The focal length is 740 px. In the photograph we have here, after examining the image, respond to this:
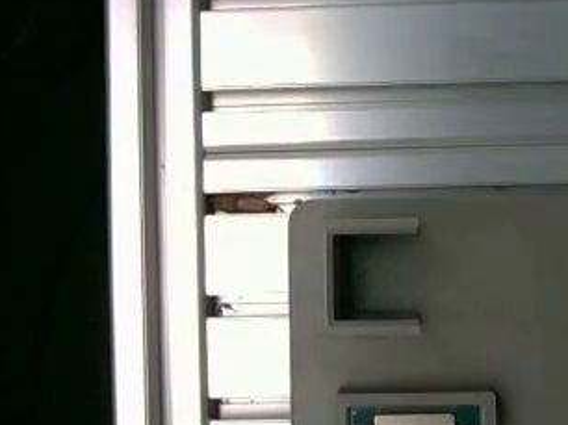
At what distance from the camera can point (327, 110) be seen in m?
0.287

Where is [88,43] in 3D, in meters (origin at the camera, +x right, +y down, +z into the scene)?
(-0.291, -0.253, 1.149)

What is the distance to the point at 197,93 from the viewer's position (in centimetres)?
29.5

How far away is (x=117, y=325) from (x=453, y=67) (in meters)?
0.164

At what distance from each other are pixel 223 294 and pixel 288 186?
4.9 cm

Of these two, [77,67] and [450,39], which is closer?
[450,39]

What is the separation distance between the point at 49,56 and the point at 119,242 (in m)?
0.941

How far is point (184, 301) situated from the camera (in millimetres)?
291

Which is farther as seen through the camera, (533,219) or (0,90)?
(0,90)

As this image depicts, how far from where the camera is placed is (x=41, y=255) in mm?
1144

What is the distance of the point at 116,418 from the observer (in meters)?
0.291

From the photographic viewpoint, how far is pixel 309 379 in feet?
0.907

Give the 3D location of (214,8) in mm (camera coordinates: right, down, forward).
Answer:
(-27, -81, 298)

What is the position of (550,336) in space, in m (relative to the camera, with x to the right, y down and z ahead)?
(0.099, 0.046, 0.264)

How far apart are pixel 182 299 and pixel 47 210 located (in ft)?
2.988

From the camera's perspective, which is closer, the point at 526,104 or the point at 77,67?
the point at 526,104

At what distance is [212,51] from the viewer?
295 millimetres

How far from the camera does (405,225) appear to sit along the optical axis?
235 millimetres

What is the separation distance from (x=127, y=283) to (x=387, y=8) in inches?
5.78

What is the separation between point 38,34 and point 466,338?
104.1 cm

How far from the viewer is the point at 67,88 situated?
1.150m
